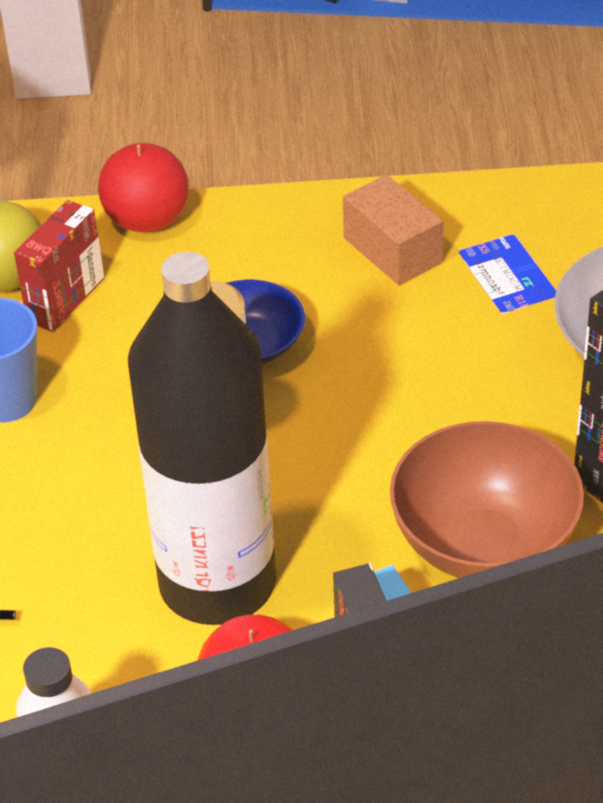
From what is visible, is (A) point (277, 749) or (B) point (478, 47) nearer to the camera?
(A) point (277, 749)

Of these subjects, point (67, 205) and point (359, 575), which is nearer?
point (359, 575)

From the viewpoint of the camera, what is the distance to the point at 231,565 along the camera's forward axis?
140.6cm

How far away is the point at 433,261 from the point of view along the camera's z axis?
1.703 m

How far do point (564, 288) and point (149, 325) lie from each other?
469 mm

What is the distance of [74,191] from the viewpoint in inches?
117.21

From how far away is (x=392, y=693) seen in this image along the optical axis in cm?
94.6

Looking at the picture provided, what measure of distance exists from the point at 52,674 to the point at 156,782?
13.42 inches

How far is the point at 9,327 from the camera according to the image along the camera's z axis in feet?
5.237

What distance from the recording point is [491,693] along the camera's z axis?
0.977m

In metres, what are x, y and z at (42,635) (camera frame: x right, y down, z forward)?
(-0.188, 0.170, 1.450)

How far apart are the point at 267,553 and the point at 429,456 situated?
6.18 inches

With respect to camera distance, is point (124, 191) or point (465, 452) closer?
point (465, 452)

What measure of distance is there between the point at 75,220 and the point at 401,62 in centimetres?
161.0

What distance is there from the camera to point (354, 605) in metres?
1.337

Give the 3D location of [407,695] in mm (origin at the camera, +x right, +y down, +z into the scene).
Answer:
(51, 140, 952)

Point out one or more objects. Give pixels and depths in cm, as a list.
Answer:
- bottle (203, 449): 131.6 cm

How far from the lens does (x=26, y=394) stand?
1.587m
